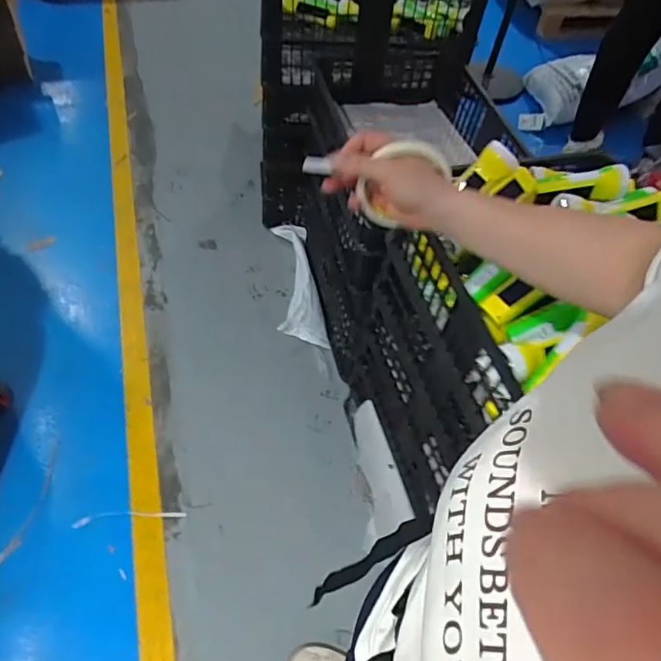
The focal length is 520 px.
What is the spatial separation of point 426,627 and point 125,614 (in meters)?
1.206

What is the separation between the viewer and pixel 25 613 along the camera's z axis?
115.2cm

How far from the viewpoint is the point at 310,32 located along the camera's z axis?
1.811 meters

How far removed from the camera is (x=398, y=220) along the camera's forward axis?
1.759 ft

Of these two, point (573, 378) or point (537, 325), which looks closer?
point (573, 378)

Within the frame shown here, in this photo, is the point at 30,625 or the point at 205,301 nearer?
the point at 30,625

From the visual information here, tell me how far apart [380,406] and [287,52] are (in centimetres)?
129.5

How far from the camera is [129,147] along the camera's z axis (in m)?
2.578

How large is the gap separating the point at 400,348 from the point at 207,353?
2.708 feet

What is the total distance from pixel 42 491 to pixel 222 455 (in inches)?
18.48

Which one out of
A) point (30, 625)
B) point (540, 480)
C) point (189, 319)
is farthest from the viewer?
point (189, 319)

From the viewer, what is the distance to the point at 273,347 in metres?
1.660

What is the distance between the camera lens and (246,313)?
1.751 metres

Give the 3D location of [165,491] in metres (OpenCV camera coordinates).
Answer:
(-0.437, 0.425, 1.341)

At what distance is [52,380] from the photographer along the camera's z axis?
1.578 metres

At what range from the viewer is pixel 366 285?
122.4 centimetres

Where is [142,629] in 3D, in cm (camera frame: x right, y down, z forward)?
(-43.7, 69.8, 117.2)

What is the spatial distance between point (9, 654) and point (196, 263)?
1.335 m

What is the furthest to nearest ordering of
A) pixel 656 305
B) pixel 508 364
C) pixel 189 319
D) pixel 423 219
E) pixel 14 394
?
pixel 189 319
pixel 14 394
pixel 508 364
pixel 423 219
pixel 656 305

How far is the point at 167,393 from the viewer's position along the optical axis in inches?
60.89

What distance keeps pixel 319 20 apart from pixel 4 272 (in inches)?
59.63

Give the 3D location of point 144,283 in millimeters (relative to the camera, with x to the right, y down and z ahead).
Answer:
(-655, -164, 1800)

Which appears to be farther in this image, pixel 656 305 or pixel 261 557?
pixel 261 557
